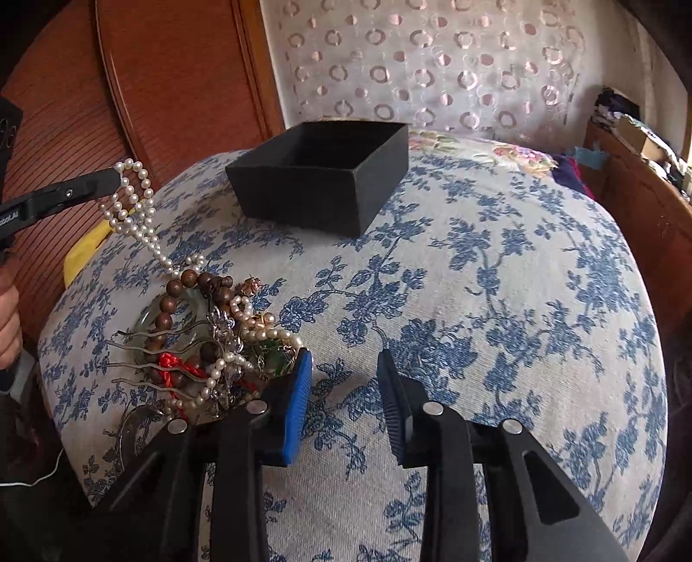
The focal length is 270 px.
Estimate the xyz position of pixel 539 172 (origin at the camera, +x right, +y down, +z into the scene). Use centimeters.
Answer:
(81.7, -49.8, 80.8)

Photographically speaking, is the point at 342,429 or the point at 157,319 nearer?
the point at 342,429

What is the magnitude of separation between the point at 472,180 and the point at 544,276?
0.139 metres

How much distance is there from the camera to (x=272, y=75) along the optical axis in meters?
1.640

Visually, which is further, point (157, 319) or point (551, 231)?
point (551, 231)

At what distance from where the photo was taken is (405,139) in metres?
0.218

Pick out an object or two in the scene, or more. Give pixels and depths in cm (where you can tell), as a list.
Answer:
- wooden headboard (172, 78)
- strand (138, 220)
- blue-flowered cloth (497, 302): 14.7 cm

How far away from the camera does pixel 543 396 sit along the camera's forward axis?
10.5 centimetres

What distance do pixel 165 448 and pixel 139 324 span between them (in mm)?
171

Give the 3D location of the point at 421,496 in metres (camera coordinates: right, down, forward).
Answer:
(0.034, 0.090, 0.088)

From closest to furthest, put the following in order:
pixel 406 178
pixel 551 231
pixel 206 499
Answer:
1. pixel 206 499
2. pixel 551 231
3. pixel 406 178

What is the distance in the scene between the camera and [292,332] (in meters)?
0.142

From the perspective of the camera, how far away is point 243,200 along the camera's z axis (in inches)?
8.88

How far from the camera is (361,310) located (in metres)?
0.157

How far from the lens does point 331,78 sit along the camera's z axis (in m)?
1.598

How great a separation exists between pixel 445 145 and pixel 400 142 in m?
1.023

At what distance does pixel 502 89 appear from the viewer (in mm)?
1189

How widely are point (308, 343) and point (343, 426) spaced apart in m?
0.052
